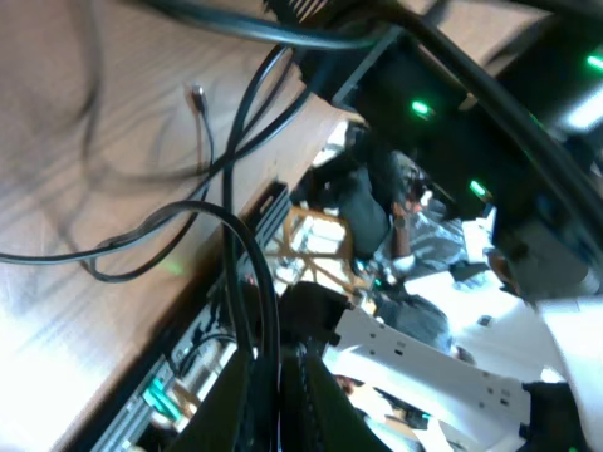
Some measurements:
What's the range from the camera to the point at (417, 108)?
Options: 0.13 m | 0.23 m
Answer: 0.23 m
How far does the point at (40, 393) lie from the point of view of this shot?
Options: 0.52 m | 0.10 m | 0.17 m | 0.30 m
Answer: 0.30 m
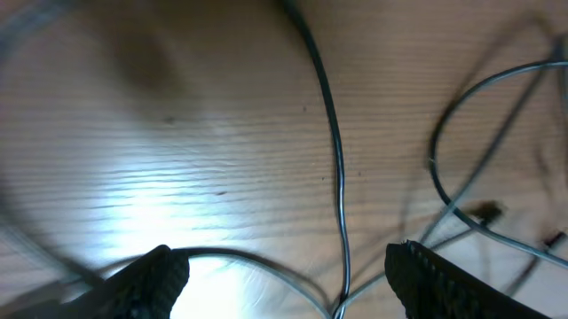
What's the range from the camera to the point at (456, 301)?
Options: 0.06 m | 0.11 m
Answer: 0.06 m
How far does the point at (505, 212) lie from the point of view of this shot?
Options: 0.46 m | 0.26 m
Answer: 0.26 m
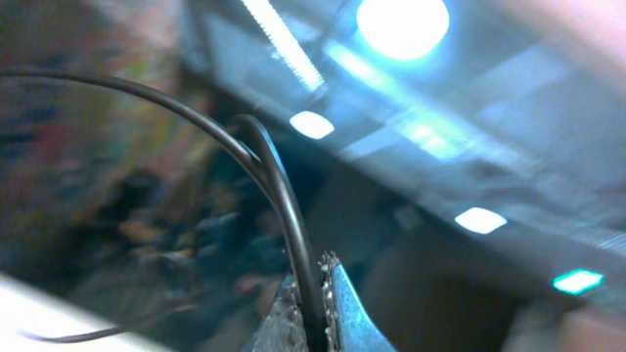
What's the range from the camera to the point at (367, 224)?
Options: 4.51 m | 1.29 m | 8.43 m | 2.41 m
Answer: 2.41 m
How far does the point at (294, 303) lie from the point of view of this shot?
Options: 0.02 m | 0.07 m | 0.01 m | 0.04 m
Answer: 0.07 m
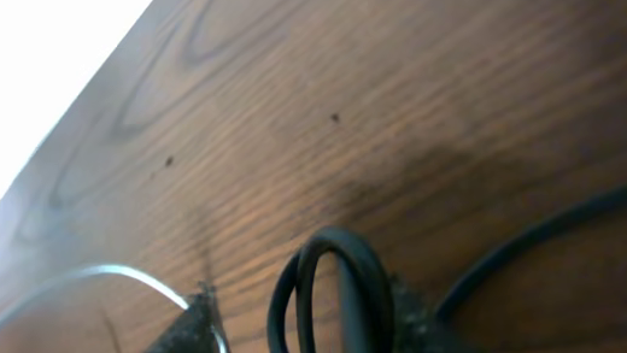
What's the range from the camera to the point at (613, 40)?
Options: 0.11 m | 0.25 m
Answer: 0.11 m
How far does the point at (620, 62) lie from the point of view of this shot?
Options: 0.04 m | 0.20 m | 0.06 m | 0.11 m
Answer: 0.11 m
